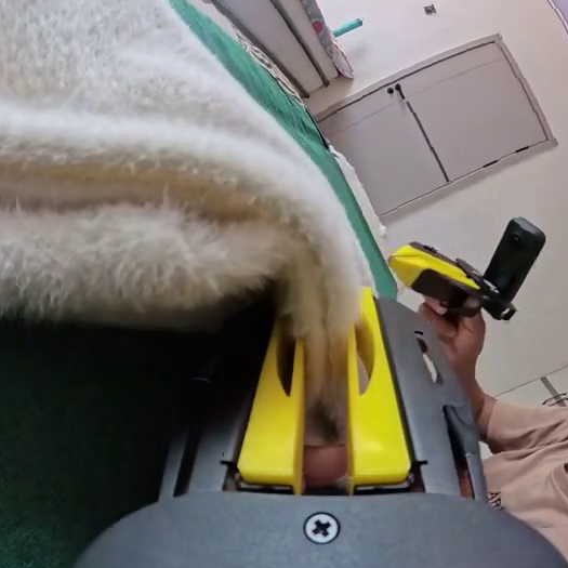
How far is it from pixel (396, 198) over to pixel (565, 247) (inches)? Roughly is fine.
Approximately 67 inches
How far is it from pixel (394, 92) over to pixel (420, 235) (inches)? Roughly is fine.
Approximately 51 inches
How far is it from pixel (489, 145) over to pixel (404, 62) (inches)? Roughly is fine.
Approximately 42 inches
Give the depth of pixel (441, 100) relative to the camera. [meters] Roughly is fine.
Approximately 2.11 meters
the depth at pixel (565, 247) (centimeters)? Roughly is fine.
Approximately 201 centimeters
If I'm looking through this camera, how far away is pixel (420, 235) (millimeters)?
Approximately 2454 millimeters
